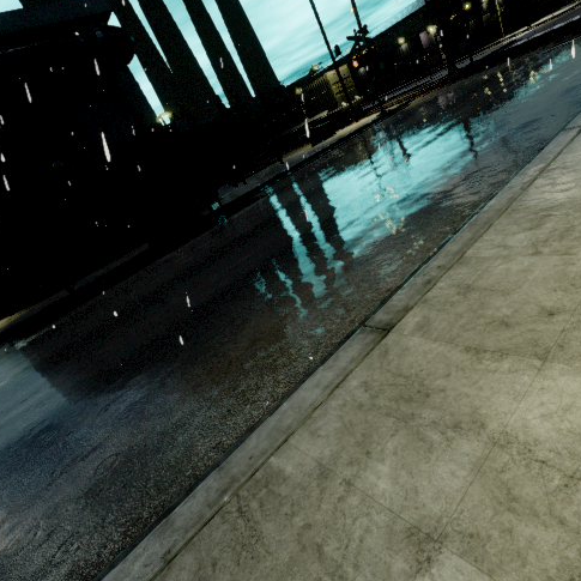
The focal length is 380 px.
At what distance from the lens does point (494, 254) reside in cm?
351

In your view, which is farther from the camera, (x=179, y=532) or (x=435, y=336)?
(x=435, y=336)

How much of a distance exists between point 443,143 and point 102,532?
10.8m

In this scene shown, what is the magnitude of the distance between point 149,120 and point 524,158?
785 inches

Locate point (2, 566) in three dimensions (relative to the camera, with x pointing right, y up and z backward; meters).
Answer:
(-2.43, -2.36, -3.51)

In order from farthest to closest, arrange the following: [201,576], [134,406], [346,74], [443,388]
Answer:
[346,74] → [134,406] → [443,388] → [201,576]

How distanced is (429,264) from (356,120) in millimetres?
28609

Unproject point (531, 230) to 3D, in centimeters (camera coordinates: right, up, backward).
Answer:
(237, 59, -356)

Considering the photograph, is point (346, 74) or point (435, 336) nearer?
point (435, 336)

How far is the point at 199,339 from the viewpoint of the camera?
5957mm

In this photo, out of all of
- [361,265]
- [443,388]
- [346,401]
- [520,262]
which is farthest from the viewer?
[361,265]

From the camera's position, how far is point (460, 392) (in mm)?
2306

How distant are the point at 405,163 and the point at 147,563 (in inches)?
396

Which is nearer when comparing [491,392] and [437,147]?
[491,392]

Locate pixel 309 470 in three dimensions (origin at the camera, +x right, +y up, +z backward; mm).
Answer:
(130, -1120, -2378)

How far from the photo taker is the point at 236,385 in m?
4.26

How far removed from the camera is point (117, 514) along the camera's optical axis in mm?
3353

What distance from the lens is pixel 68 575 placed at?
3020 millimetres

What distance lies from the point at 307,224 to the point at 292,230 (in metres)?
0.39

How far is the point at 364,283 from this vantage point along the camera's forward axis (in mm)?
4935

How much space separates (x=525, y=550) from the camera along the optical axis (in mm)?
1460

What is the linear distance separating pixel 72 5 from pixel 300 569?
948 inches

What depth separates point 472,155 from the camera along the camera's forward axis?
782 cm
